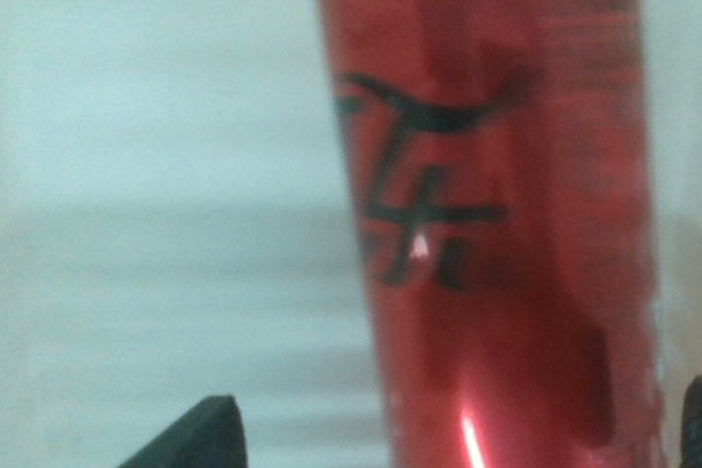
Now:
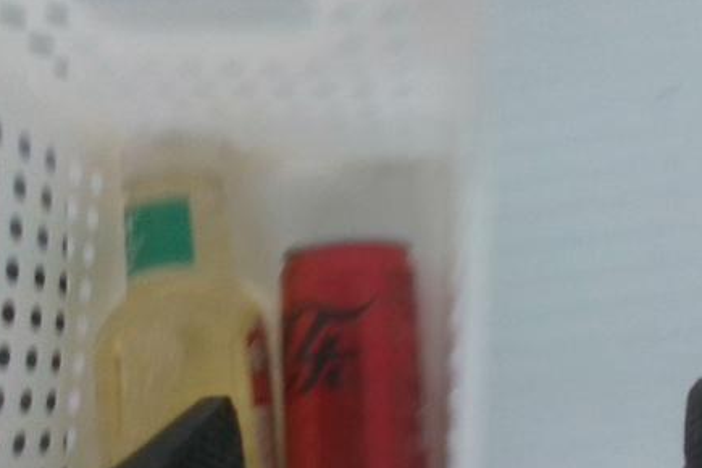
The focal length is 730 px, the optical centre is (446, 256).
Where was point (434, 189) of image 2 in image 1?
out of view
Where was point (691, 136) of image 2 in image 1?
out of view
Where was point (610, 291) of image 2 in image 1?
out of view
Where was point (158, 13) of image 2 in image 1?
out of view
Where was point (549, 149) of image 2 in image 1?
out of view
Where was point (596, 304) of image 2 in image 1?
out of view
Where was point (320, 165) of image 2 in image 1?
out of view
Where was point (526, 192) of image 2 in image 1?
out of view
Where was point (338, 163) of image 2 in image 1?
out of view
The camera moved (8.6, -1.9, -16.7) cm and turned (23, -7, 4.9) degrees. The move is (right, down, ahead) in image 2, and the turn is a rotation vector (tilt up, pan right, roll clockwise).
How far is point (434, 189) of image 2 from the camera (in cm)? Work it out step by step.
In image 1: out of view, so can't triangulate
Depth by eye ≈ 33.7 cm
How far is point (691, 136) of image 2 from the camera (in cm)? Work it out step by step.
In image 1: out of view, so can't triangulate
Depth by eye ≈ 35.2 cm
